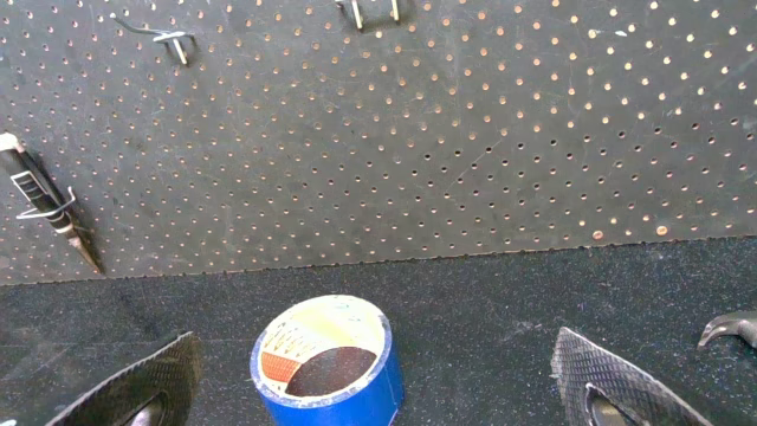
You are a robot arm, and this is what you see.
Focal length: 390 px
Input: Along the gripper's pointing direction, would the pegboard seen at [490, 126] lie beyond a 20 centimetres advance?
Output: Yes.
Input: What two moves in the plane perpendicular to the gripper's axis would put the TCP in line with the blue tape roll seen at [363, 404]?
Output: Move the gripper 0.8 centimetres to the left and 11.9 centimetres down.
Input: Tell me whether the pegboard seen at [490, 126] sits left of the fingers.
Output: No.
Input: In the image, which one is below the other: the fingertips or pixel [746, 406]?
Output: Pixel [746, 406] appears below the fingertips in the image.
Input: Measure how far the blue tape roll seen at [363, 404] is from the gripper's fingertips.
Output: Close to 13.6 centimetres.
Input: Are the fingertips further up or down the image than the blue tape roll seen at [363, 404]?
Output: In the image, the fingertips appear further up.
